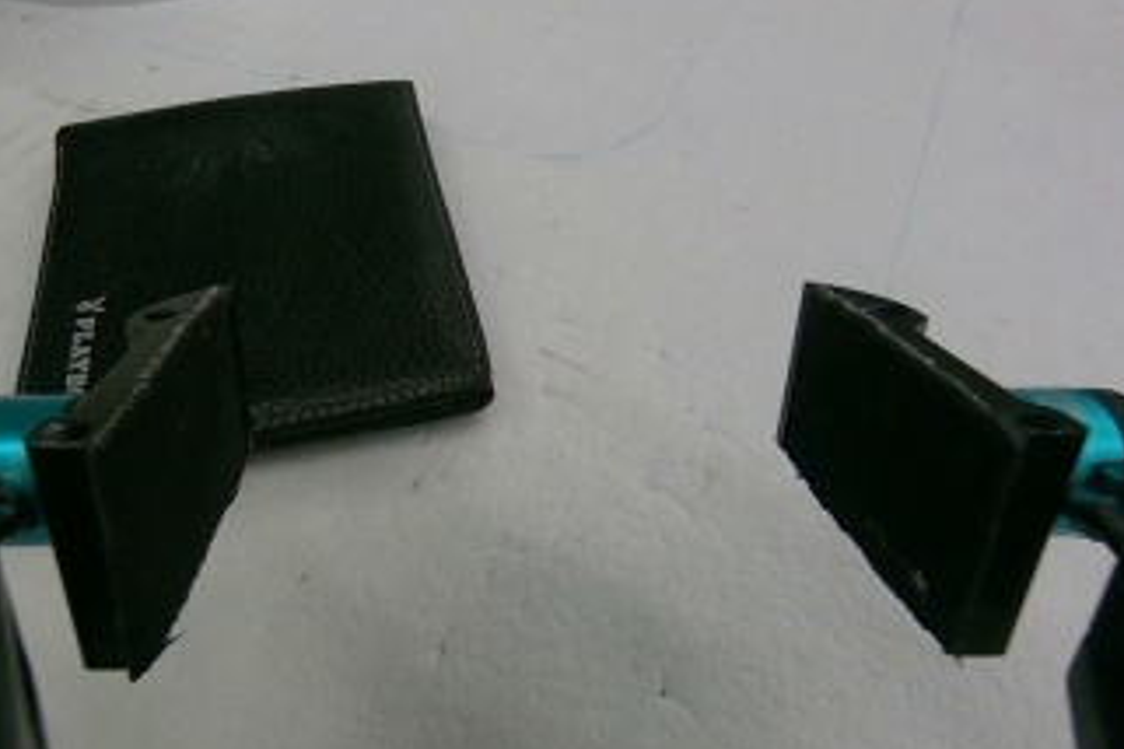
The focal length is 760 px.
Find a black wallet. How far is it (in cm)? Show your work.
Location: (260, 194)
Edges: (38, 305), (453, 241)
Size in pixels = √((453 − 38)² + (305 − 241)²) = 420 px
Real size ≈ 9.2 cm
Distance = focal length × real size / size in pixels = 760 × 9.2 / 420 = 16.6 cm
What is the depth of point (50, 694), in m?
0.128
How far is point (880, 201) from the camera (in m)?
0.191
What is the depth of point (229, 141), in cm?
19.5
